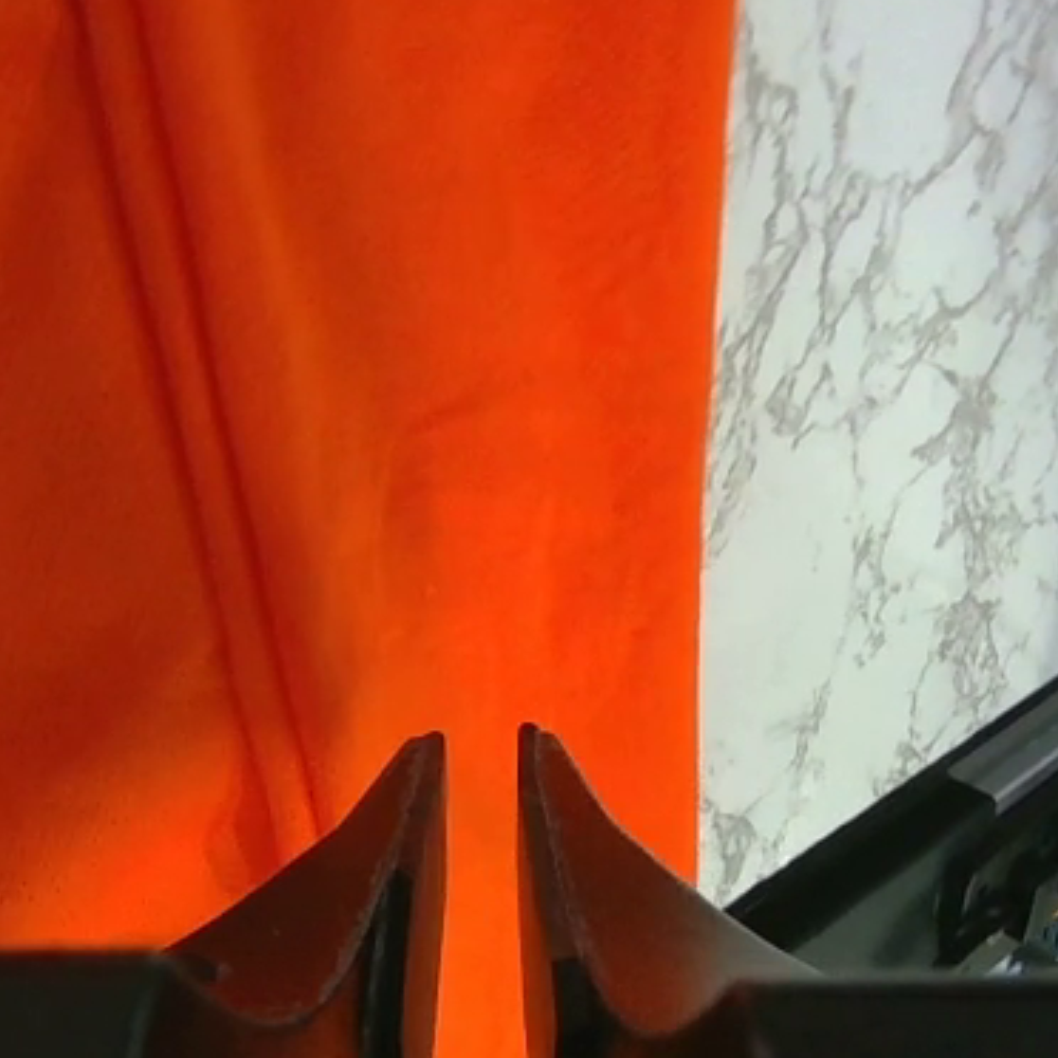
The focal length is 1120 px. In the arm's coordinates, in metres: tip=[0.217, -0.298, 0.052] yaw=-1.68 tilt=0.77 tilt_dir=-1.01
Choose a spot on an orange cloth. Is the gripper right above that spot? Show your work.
Orange cloth: pixel (135, 371)
Spot straight below the gripper: (344, 670)
Error right in the image ≈ -0.026 m
Error up in the image ≈ 0.050 m
Image right, in the arm's axes = (cos(yaw), sin(yaw)) = (cos(-1.68), sin(-1.68)) = (-0.109, -0.994)
Image up, in the arm's axes = (-sin(yaw), cos(yaw)) = (0.994, -0.109)
Move = error right × image right + error up × image up = -0.026 × (-0.109, -0.994) + 0.050 × (0.994, -0.109) = (0.053, 0.020) m
Goal = tip + move = (0.217, -0.298) + (0.053, 0.020) = (0.270, -0.278) m
Distance to move = √(0.053² + 0.020²) = 0.057 m
Lined up (within 0.02 m)? 0.057 ≥ 0.02, so no
